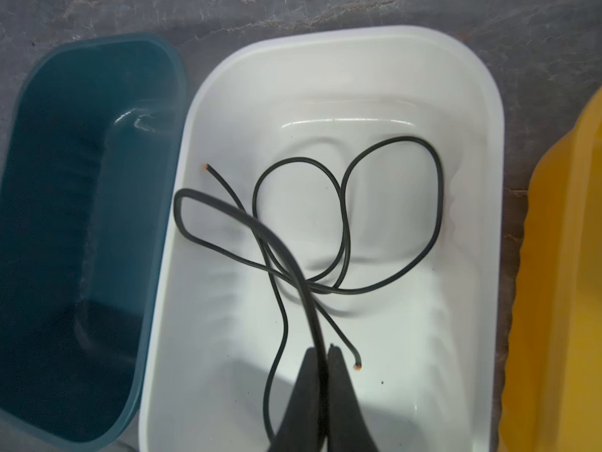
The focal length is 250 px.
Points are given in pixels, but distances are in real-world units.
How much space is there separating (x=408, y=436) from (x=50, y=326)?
29.3cm

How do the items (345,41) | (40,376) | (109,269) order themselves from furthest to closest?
(109,269) > (40,376) > (345,41)

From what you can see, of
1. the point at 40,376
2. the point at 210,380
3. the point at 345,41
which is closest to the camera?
the point at 345,41

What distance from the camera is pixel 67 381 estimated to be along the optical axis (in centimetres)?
21.2

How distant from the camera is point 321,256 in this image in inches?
7.13

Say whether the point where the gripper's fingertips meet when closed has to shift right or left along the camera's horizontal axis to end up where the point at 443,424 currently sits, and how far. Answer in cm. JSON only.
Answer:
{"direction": "right", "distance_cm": 6.6}

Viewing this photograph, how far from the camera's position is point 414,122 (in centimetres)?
15.8

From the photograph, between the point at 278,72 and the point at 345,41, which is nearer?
the point at 345,41

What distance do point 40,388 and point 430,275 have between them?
0.932 ft

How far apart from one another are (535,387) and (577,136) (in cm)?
9.1

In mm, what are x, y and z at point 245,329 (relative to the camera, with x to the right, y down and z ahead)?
(-40, 72, 197)

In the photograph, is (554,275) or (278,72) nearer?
(554,275)

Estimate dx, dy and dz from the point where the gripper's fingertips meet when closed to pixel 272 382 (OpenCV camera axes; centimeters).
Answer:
(-2.6, 5.8, 9.2)

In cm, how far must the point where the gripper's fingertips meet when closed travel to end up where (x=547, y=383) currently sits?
8.2

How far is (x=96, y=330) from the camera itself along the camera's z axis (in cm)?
24.9

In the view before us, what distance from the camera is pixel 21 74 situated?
1.107 feet

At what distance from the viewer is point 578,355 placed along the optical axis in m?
0.127

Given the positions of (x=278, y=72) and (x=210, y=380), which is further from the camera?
(x=210, y=380)

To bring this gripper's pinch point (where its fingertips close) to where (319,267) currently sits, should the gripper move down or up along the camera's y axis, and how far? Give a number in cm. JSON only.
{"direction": "up", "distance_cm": 2.0}

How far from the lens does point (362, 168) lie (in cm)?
17.4

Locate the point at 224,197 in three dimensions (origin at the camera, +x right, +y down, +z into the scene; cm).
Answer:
(-5.1, -1.9, 17.9)

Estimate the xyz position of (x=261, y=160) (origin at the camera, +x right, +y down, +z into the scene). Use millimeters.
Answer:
(-29, -48, 197)

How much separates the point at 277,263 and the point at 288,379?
76mm

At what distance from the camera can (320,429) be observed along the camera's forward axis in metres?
0.068

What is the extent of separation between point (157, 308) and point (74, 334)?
164mm

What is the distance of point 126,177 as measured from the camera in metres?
0.253

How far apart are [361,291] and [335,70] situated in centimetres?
12.6
